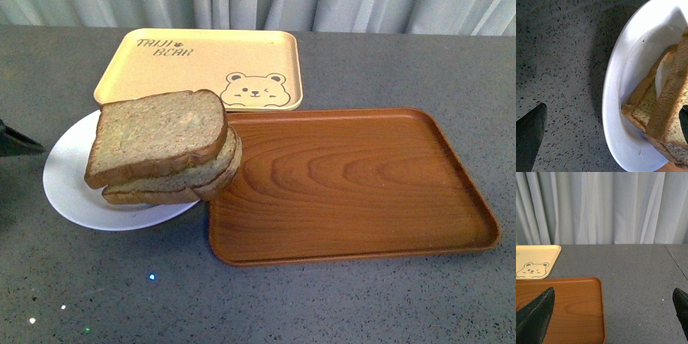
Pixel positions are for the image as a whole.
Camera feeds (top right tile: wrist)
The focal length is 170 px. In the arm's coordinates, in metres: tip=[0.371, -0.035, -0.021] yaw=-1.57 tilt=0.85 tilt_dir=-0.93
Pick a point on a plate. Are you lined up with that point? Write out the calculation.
Plate: pixel (611, 97)
Spot straight below the gripper: (565, 96)
Offset right in the image ≈ 0.028 m
Offset up in the image ≈ -0.001 m
Image right, in the arm's axes = (cos(yaw), sin(yaw)) = (cos(-1.57), sin(-1.57)) = (0.001, -1.000)
Image up, in the arm's axes = (-sin(yaw), cos(yaw)) = (1.000, 0.001)
Move = offset right * image right + offset up * image up = 0.028 * (0.001, -1.000) + (-0.001) * (1.000, 0.001) = (-0.001, -0.028) m
Target = tip + move = (0.371, -0.035) + (-0.001, -0.028) = (0.370, -0.063) m
Length of the move = sqrt((-0.001)^2 + (-0.028)^2) = 0.028 m
Lined up (within 0.02 m)? 0.028 >= 0.02, so no
